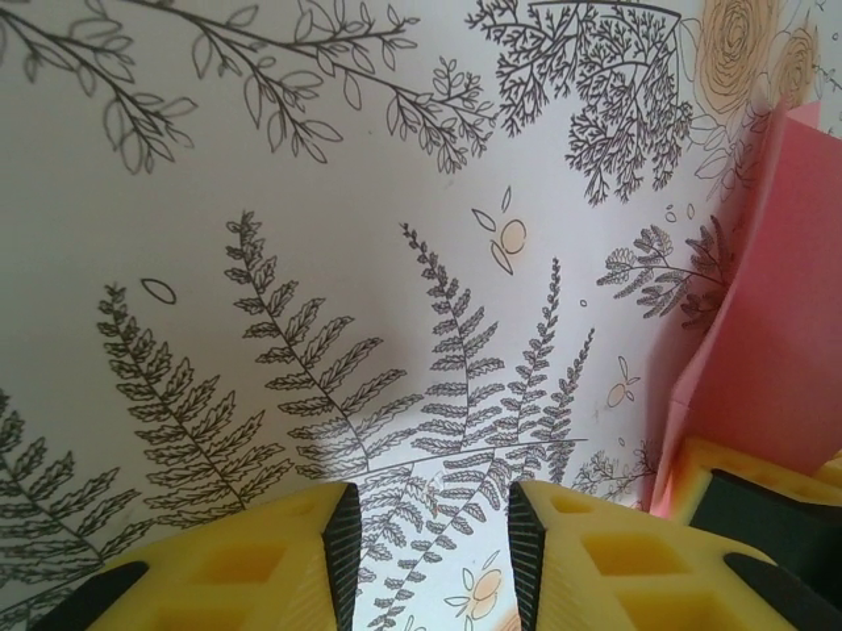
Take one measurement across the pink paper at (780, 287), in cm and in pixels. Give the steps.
Real size ≈ 12.4 cm
Opposite edges: (750, 454), (813, 104)
Size in the image = sqrt((813 - 750)^2 + (454 - 104)^2) = 356 px
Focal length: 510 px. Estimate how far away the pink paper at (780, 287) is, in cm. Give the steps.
Distance = focal length * real size / size in the image = 510 * 12.4 / 356 = 17.8 cm
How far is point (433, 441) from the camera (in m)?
0.113
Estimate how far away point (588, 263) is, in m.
0.127
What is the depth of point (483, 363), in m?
0.115
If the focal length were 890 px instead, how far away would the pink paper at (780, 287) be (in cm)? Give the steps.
Distance = focal length * real size / size in the image = 890 * 12.4 / 356 = 31.0 cm
